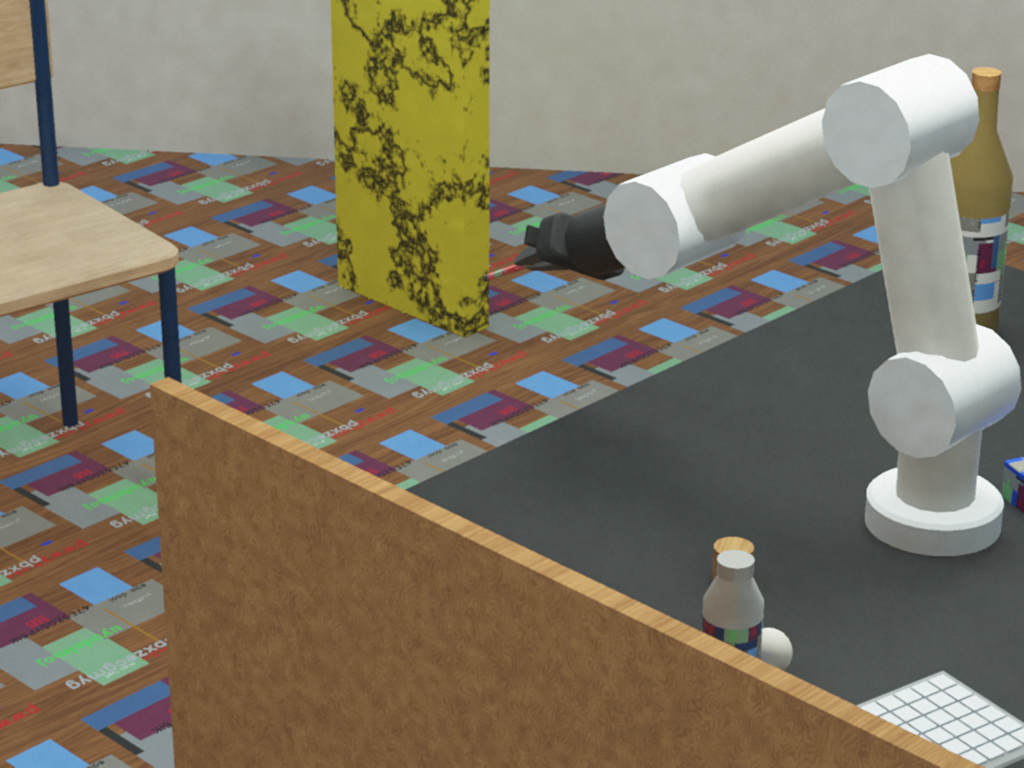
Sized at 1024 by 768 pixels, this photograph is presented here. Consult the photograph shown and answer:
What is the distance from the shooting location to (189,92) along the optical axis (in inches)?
220.06

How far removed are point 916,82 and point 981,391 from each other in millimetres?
284

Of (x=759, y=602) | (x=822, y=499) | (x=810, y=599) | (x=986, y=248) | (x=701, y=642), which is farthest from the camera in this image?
(x=986, y=248)

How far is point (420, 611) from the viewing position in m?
1.900

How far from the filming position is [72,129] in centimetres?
566.4

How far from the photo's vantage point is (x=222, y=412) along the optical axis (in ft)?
6.633

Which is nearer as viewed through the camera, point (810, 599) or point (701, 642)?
point (701, 642)

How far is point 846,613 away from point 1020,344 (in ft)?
2.067

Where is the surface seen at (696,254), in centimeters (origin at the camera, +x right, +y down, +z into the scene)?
(17.5, -12.3, 229.8)

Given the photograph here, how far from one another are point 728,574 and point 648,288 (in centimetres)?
301.3

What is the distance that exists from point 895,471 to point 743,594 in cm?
39.7

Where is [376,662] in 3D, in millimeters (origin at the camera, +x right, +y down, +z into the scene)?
(-110, 225, 1963)

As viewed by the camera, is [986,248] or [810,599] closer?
[810,599]

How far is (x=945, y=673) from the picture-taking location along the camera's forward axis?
201.8 cm

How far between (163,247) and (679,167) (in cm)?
175.7

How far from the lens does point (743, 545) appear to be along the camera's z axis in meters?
2.177

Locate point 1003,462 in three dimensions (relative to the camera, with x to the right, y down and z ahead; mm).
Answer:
(486, 78, 2396)

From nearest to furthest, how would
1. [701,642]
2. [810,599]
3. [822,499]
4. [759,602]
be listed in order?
[701,642]
[759,602]
[810,599]
[822,499]

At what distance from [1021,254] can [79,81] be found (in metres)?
2.176

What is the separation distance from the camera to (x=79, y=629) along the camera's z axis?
3729 mm

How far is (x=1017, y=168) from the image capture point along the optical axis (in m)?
5.430

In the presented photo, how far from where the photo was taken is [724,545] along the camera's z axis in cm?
217.7
